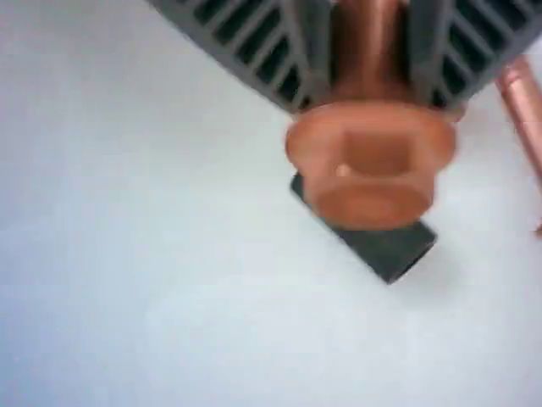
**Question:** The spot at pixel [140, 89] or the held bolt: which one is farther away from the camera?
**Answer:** spot at pixel [140, 89]

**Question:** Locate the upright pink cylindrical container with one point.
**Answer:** can't see any upright pink cylindrical container

